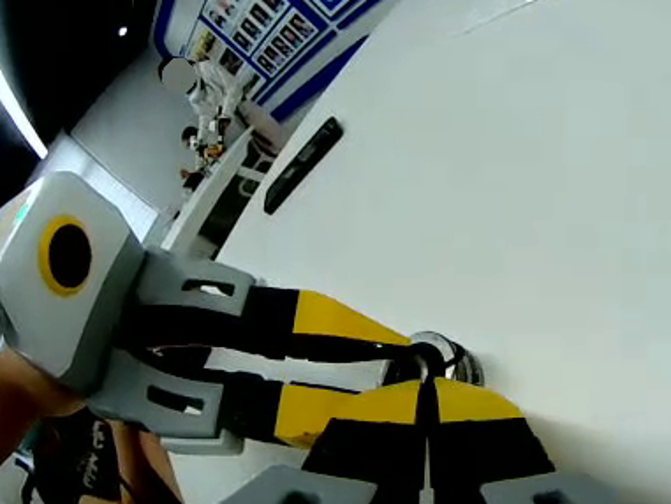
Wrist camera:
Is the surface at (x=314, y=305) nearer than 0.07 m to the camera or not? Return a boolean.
False

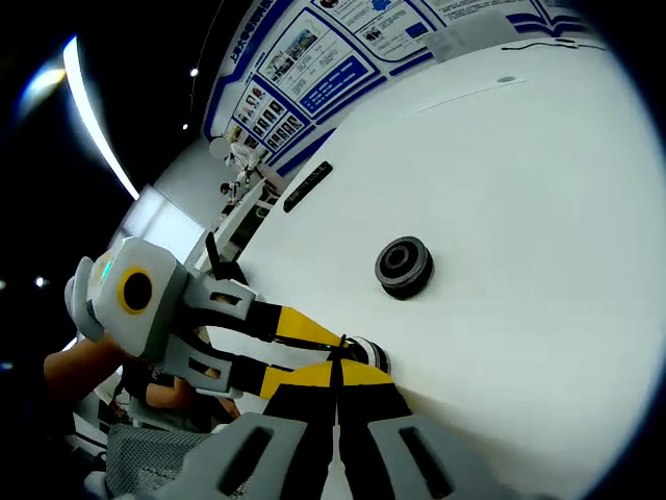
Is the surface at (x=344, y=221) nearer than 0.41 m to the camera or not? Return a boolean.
True

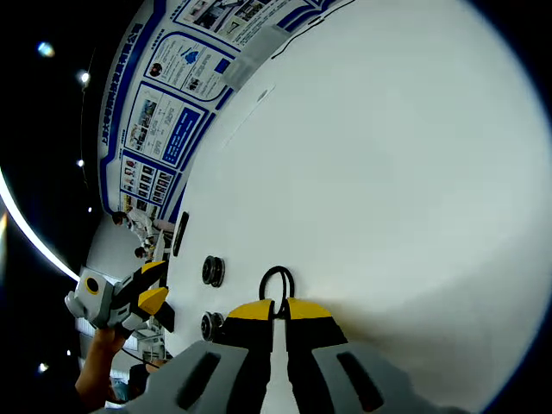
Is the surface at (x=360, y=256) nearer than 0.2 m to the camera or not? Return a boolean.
True

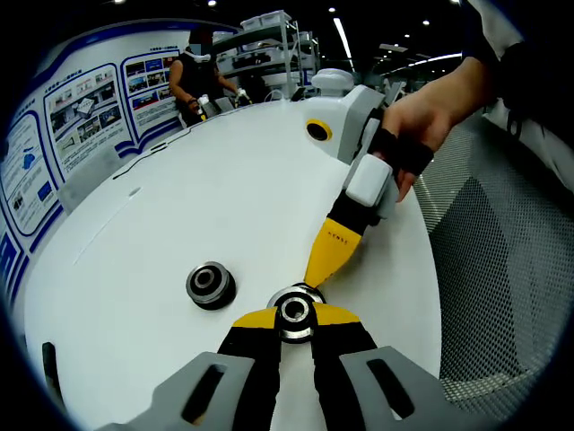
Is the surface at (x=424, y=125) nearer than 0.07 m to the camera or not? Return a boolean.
False

